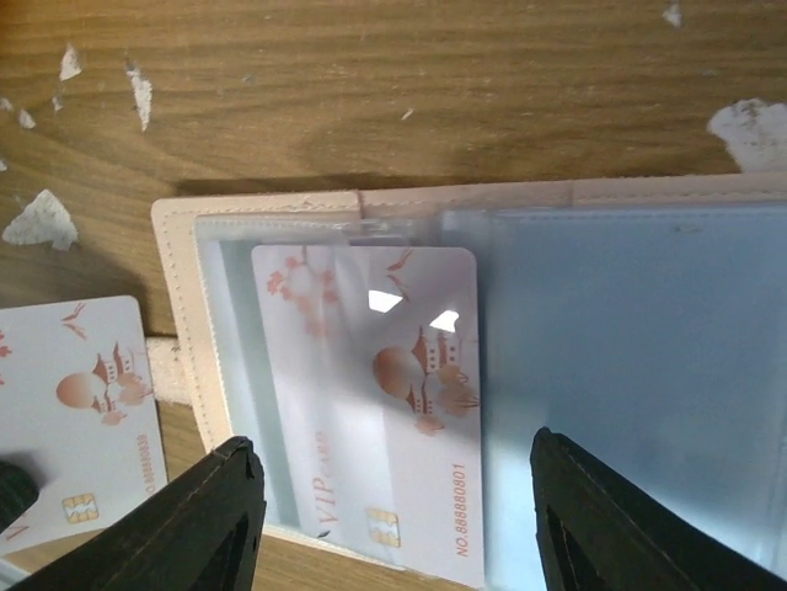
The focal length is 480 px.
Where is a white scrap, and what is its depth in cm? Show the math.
Location: (44, 221)
Edges: (22, 210), (61, 249)
Apparent size = sqrt((61 - 22)**2 + (249 - 210)**2) = 55 px
Physical size ~ 1.8 cm
Distance from the camera = focal length * physical size / apparent size = 480 * 1.8 / 55 = 15.7 cm
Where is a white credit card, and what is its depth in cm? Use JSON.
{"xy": [370, 325], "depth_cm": 10.8}
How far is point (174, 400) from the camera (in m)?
0.150
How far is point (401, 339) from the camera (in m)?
0.106
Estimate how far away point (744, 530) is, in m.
0.097
